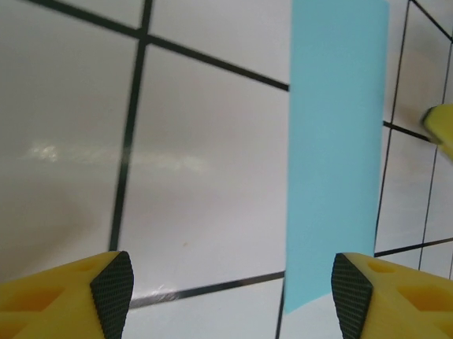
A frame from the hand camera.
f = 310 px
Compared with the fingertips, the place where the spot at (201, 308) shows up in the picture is lower.
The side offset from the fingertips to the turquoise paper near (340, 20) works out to 65 mm to the right.
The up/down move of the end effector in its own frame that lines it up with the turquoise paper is 61 mm up.
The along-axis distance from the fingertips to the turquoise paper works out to 131 mm.
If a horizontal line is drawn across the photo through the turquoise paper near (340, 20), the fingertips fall below it.
